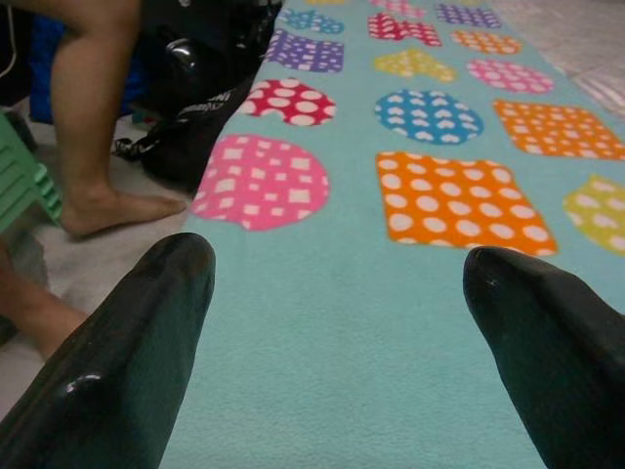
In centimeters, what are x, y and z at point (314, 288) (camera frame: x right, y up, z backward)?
(-0.1, -3.6, -26.8)

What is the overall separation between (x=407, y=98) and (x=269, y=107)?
188 millimetres

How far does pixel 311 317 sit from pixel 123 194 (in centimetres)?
72.7

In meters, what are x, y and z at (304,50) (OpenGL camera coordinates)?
(-0.020, 0.285, -0.616)

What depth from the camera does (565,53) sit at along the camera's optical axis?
2.495 feet

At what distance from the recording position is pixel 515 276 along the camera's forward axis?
8.1 cm

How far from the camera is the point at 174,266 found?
0.08m

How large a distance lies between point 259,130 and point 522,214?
0.873 feet

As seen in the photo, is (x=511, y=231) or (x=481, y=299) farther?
(x=511, y=231)

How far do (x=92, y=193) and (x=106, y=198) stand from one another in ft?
0.09

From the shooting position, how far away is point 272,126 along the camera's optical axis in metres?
0.43

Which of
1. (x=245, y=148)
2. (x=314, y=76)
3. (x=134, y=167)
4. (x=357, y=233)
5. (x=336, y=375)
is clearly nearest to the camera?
(x=336, y=375)

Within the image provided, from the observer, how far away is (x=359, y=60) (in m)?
0.61

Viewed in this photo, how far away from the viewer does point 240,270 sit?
0.899 feet

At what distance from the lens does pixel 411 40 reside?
0.70 metres

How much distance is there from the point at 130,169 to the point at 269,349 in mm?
942

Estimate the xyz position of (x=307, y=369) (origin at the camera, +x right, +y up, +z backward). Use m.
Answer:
(-0.006, -0.076, -0.224)

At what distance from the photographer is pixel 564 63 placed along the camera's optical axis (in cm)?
71.6

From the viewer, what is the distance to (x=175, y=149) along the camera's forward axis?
92.9 centimetres

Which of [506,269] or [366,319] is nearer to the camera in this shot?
[506,269]

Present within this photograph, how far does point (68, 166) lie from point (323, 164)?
616 mm

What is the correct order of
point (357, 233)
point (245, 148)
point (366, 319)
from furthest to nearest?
point (245, 148) → point (357, 233) → point (366, 319)

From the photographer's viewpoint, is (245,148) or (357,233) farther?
(245,148)
